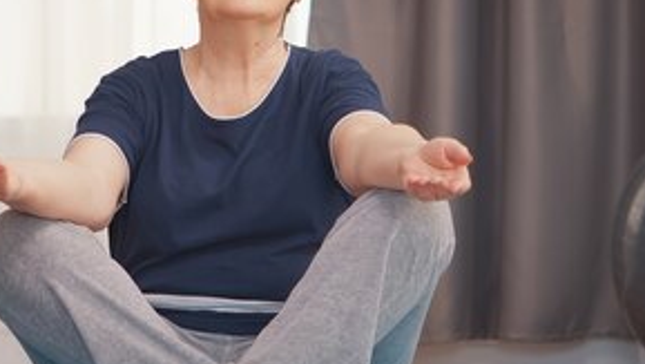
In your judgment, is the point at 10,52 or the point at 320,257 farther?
the point at 10,52

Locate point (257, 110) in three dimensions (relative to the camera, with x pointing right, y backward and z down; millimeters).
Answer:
(-89, -2489, -99)

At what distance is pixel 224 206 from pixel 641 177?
1569mm

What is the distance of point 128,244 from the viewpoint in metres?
2.47

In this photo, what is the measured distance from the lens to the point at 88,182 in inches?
91.3

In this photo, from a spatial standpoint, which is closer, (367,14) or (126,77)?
(126,77)

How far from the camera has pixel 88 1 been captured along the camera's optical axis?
426cm

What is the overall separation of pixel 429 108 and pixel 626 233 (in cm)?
64

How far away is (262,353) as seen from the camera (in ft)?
7.20

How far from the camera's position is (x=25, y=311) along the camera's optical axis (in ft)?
7.44

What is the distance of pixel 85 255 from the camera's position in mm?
2232

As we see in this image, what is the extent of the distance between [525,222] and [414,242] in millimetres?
2011

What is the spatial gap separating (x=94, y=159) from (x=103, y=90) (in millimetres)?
157

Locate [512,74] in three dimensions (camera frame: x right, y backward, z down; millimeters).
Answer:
(438, -4213, -248)

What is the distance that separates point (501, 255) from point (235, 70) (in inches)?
71.7

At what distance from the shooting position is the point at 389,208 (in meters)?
2.20

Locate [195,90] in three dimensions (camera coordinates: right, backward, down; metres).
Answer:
(-0.18, -2.52, -0.13)

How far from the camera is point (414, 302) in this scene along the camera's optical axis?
2.29 metres

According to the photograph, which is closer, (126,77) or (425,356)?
(126,77)

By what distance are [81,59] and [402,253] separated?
219cm

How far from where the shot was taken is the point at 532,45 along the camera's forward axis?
13.8 ft
